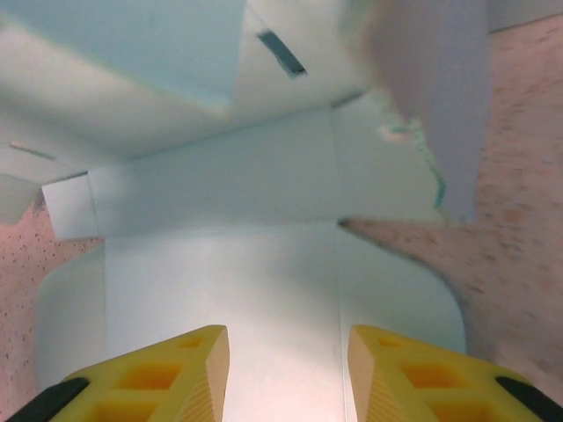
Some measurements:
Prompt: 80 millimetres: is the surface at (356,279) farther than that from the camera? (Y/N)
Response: Y

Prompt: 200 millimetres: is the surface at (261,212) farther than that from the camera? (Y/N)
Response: N

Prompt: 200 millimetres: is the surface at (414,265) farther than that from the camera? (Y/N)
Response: N

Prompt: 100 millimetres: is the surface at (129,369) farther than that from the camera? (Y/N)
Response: N

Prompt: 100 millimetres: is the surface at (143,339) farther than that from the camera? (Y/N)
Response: Y

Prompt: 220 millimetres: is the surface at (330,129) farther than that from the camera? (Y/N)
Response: N

